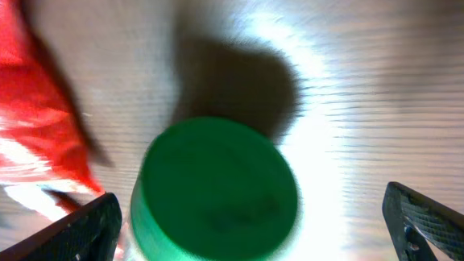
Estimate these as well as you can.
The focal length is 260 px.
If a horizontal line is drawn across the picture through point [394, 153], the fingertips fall below it.
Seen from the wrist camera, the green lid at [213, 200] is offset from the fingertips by 1 cm left.
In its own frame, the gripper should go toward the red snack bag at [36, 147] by 10 cm left and 1 cm up.
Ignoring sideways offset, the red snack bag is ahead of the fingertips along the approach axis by 3 cm.
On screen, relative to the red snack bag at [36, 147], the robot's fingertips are lower.
